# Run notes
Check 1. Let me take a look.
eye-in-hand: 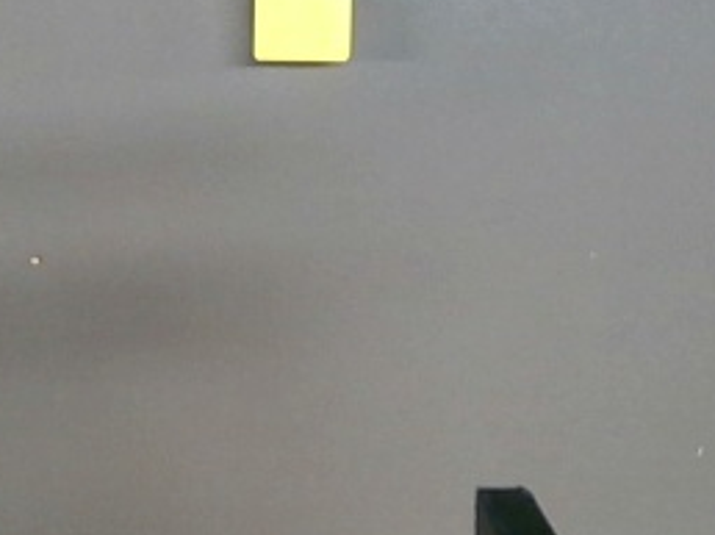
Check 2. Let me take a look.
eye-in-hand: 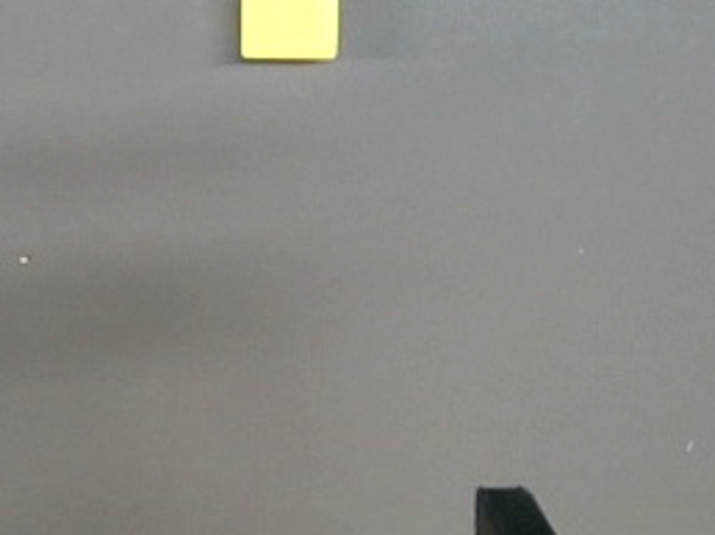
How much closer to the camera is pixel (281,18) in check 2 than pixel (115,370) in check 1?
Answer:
8.8 cm
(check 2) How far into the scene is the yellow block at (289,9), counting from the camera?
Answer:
around 53.0 cm
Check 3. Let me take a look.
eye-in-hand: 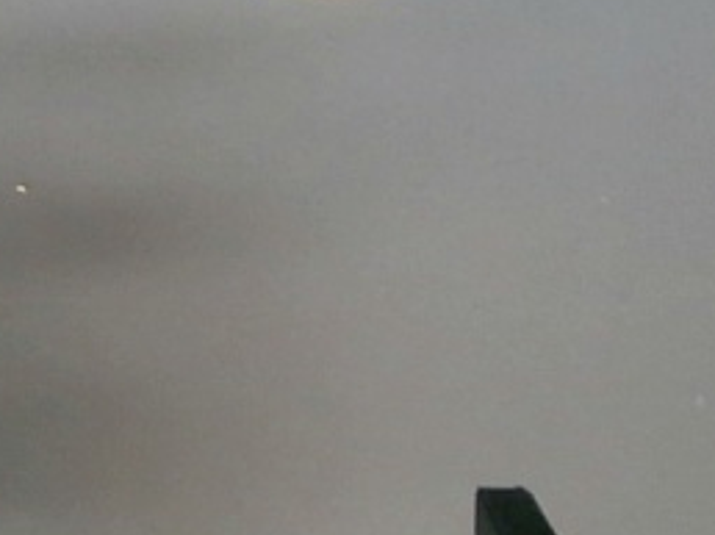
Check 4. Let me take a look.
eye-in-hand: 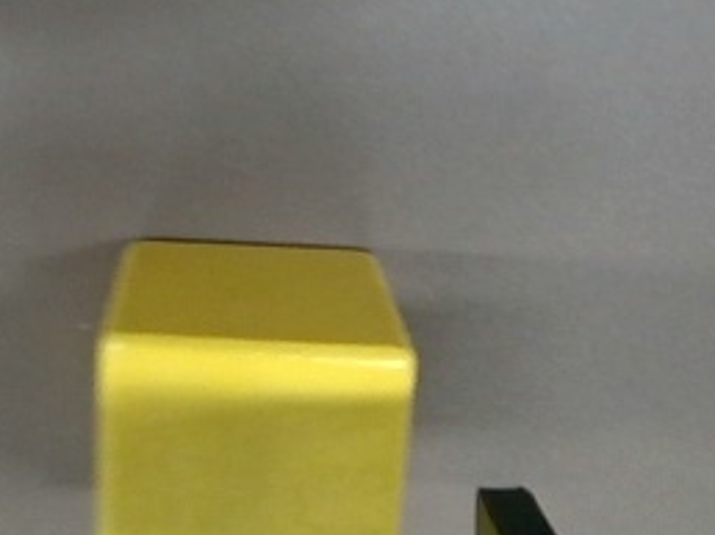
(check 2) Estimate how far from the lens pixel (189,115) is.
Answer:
around 58.7 cm
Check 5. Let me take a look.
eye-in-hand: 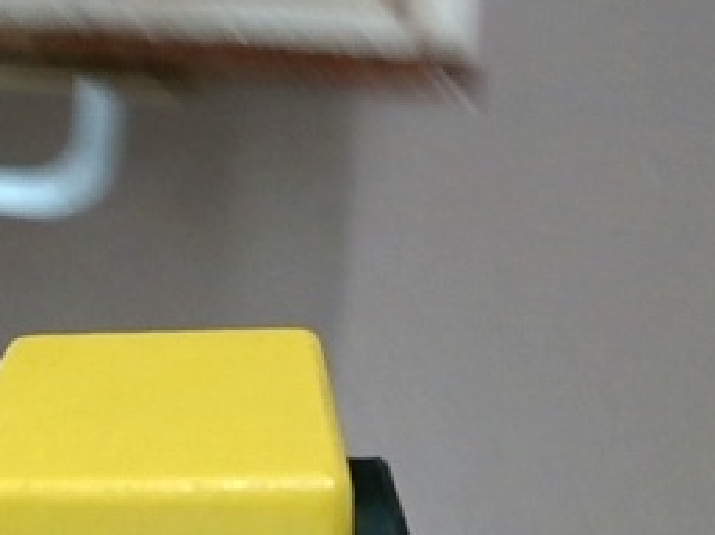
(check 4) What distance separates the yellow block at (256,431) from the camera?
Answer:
around 17.3 cm
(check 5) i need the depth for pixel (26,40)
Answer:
around 22.8 cm
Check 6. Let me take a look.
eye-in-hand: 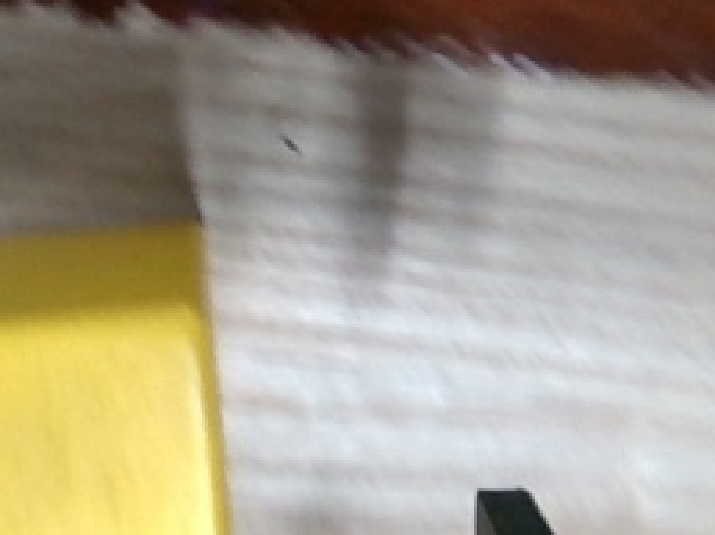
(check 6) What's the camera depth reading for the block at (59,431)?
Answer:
around 15.0 cm
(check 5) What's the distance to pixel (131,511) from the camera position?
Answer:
around 12.6 cm
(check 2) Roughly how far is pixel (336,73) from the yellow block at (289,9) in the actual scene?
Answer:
around 6.4 cm
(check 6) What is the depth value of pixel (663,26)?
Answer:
around 11.2 cm
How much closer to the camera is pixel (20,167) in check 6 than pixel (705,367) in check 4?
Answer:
3.7 cm
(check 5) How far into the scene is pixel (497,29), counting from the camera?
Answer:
around 40.0 cm
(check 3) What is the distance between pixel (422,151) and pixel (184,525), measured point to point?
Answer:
around 25.6 cm
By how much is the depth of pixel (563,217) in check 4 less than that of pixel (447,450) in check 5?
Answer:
18.9 cm
